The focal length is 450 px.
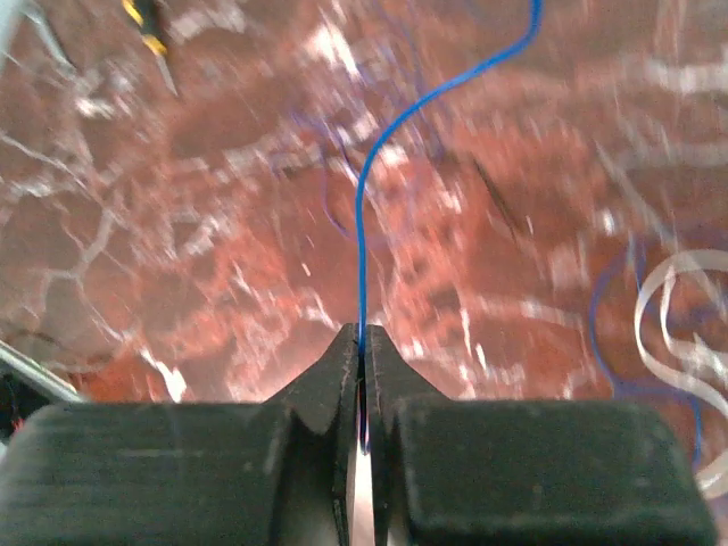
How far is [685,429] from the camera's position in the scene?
28.0 centimetres

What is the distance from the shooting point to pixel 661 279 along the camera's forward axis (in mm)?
296

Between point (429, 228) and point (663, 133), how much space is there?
175 millimetres

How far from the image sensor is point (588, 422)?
3.2cm

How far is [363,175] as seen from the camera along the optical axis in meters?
0.380

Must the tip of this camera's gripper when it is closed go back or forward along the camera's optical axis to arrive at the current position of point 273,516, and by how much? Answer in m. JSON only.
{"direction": "back", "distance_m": 0.116}

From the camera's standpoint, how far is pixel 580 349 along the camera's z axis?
0.307 metres

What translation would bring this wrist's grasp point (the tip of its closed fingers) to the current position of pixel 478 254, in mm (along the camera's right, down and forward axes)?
(90, -35, 190)

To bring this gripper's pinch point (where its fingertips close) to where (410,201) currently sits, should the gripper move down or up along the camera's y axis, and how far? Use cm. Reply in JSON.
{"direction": "up", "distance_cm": 7.9}

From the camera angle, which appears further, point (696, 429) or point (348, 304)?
point (348, 304)

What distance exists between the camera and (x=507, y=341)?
32.4 centimetres

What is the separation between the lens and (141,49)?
492 mm

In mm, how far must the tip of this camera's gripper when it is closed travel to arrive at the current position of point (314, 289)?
236

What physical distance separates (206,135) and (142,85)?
4.57 inches

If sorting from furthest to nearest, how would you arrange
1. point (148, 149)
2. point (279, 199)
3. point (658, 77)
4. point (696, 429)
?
point (148, 149), point (279, 199), point (658, 77), point (696, 429)

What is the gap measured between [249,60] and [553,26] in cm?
27.8

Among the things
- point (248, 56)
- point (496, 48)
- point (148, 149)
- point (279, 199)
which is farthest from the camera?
point (148, 149)

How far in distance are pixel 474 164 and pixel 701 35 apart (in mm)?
173

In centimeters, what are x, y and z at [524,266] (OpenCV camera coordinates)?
(11.6, -0.7, 32.7)

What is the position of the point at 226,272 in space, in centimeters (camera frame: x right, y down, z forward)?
(-13.0, -0.4, 41.4)

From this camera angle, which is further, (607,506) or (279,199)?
(279,199)

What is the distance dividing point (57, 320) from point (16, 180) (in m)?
0.193

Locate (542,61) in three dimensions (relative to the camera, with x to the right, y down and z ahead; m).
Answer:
(0.135, -0.166, 0.342)

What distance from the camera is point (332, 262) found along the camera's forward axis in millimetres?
379

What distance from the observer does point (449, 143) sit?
358 millimetres

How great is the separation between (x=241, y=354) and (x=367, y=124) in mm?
230

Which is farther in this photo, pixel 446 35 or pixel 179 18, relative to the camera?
pixel 179 18
